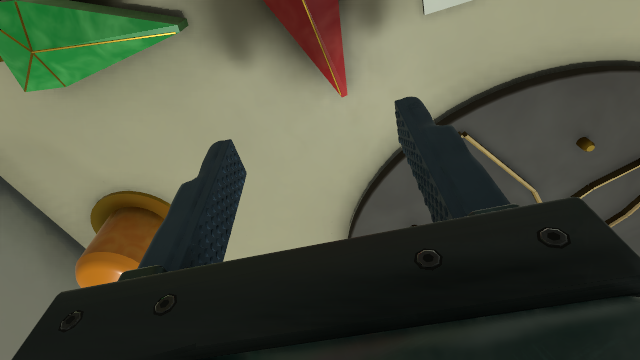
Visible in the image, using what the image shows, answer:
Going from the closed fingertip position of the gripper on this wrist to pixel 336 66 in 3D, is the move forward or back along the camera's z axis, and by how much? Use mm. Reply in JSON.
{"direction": "forward", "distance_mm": 58}

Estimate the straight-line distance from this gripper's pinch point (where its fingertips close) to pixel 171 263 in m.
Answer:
0.082

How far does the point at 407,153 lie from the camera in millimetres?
130

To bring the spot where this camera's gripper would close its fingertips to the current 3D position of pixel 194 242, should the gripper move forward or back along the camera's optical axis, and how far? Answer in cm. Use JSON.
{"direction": "back", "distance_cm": 5.0}

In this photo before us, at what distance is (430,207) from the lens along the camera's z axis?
4.24 inches

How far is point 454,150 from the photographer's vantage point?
0.103 metres

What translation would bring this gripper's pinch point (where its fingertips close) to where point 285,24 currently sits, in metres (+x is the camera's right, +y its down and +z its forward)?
(-0.018, -0.072, 0.044)

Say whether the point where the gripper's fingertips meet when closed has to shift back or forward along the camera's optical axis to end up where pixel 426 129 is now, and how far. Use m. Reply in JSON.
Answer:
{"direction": "back", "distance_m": 0.037}

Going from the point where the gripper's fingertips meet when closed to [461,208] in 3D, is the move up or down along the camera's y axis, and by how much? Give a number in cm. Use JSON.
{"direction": "down", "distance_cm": 2.6}

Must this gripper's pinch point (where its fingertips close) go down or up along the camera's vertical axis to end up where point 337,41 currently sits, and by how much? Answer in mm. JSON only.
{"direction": "up", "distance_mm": 65}

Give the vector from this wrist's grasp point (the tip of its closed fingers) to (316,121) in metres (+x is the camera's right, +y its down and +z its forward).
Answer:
(-0.001, -0.026, 0.103)

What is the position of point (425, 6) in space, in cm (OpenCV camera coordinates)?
(6.5, -10.7, 20.6)

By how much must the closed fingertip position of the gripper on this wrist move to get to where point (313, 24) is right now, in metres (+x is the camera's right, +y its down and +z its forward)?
(-0.002, -0.070, 0.038)

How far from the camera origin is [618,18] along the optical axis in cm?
21.6

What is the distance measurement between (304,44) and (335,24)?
0.071ft

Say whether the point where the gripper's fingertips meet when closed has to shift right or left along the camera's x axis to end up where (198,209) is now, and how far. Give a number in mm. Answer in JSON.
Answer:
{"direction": "left", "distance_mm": 39}

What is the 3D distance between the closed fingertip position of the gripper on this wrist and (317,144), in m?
0.115

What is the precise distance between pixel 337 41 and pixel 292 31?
27 mm

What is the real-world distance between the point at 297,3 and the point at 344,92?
0.202 feet

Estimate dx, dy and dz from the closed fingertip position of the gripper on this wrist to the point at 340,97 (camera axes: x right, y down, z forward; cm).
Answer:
(1.7, -4.1, 9.2)
